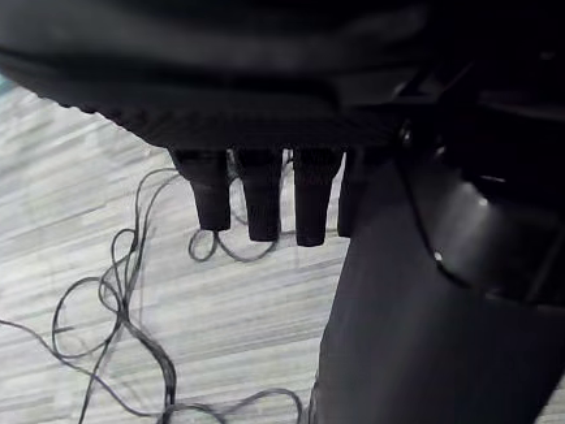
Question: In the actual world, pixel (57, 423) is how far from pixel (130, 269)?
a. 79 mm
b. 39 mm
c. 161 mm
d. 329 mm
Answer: d

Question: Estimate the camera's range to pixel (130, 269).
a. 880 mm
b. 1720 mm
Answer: a

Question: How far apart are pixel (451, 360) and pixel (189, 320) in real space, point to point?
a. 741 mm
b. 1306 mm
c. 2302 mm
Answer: a

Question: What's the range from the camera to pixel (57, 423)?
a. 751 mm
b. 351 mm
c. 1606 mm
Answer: a

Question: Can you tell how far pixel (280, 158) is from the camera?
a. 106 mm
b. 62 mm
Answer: a

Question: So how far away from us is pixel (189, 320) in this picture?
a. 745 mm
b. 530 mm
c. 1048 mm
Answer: a

